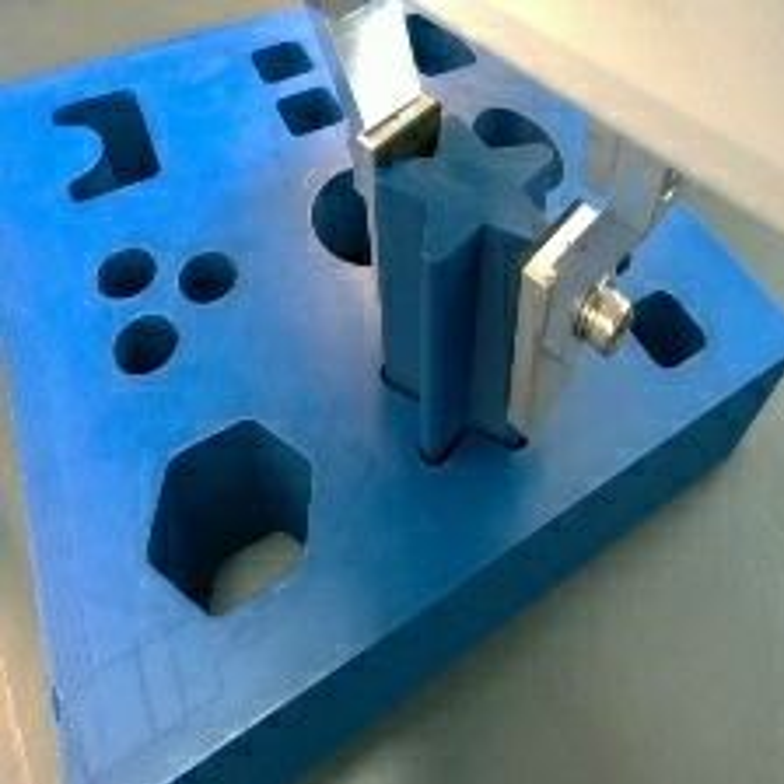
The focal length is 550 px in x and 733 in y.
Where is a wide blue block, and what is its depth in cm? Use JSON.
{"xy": [194, 379], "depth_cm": 16.2}
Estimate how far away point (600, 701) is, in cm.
17.9
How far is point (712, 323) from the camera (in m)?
0.183
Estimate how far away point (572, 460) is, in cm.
15.6
